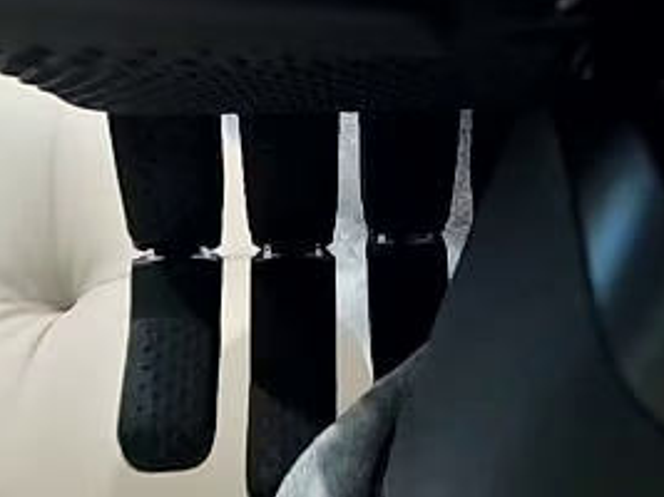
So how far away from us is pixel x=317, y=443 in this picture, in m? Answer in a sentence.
Relative to the camera, pixel x=317, y=443 sits at a depth of 0.104 m.
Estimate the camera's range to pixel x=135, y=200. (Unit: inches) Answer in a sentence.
Relative to the camera, pixel x=135, y=200 sits at a depth of 5.4 in.
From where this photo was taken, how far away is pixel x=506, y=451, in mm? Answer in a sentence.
Along the camera's viewing axis, pixel x=506, y=451 is 66 mm out.
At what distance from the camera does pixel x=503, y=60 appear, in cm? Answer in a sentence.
The range from the camera to pixel x=503, y=60 is 7.0 cm.
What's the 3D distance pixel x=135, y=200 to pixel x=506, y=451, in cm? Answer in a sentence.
Between pixel x=135, y=200 and pixel x=506, y=451, the distance is 9.2 cm.
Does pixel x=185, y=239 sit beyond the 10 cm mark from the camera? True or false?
True.
